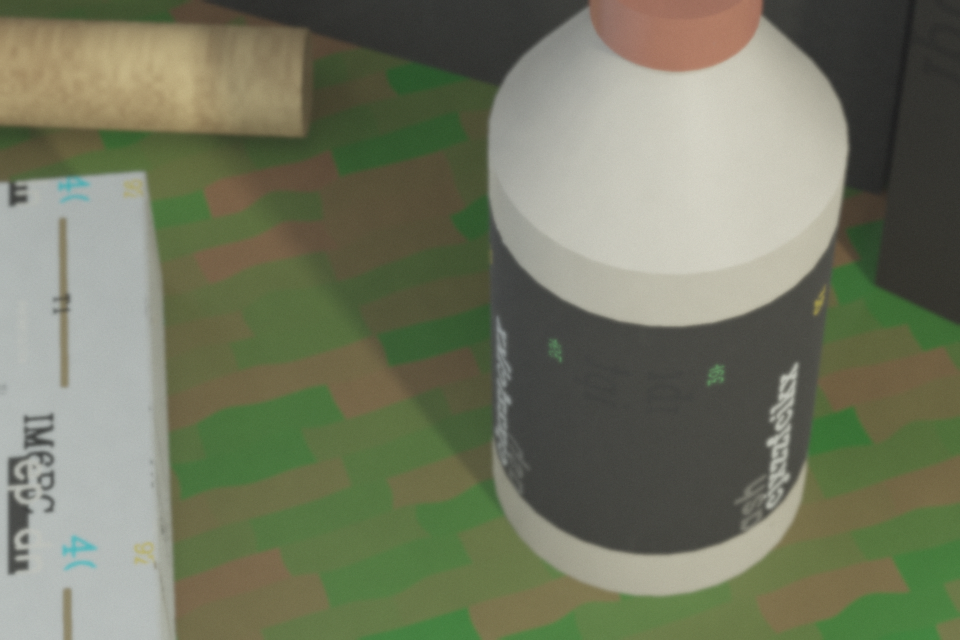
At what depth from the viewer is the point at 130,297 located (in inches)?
24.09

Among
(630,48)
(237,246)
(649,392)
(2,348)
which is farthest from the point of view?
(237,246)

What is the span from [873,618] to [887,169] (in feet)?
0.383

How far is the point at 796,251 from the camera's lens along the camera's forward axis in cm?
53.8

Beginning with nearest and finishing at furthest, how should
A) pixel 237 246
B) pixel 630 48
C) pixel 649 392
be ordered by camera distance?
pixel 630 48 → pixel 649 392 → pixel 237 246

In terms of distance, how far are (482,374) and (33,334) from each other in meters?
0.100

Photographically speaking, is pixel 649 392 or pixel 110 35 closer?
pixel 649 392

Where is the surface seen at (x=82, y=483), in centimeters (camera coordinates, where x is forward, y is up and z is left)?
(58.4, -3.2, 7.8)

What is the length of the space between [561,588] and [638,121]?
0.130m

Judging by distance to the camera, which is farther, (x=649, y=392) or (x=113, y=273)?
(x=113, y=273)

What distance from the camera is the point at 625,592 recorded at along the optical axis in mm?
613

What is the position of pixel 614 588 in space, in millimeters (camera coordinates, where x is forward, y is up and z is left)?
(612, -55, -28)

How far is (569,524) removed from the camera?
601mm

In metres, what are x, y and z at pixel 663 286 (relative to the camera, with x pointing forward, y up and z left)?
(0.532, 0.006, -0.033)

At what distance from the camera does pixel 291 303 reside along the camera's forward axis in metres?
0.660

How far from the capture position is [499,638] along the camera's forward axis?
1.990ft

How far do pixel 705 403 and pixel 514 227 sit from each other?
5.1 centimetres

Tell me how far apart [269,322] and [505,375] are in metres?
0.089

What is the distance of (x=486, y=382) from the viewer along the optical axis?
646mm

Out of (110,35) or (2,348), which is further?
(110,35)

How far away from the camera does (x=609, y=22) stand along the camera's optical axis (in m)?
0.512

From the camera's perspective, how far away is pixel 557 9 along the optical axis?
670 millimetres

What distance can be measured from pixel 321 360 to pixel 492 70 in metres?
0.089
